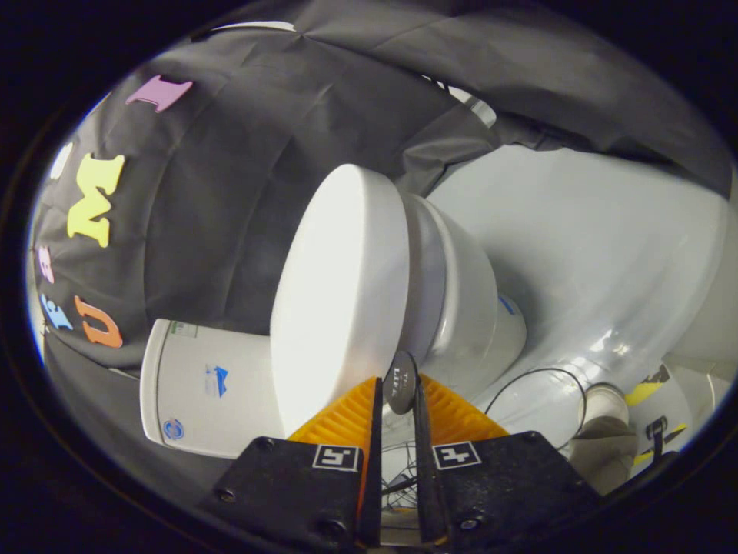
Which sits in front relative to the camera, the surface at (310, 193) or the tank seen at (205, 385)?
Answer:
the tank seen at (205, 385)
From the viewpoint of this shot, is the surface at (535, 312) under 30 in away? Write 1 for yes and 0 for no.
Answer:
1
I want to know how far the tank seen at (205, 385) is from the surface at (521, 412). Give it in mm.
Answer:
622 mm
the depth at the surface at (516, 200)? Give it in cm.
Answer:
50.4 cm
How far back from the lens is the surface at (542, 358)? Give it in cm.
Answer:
34.2 cm
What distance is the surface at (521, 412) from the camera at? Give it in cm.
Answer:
31.9 cm
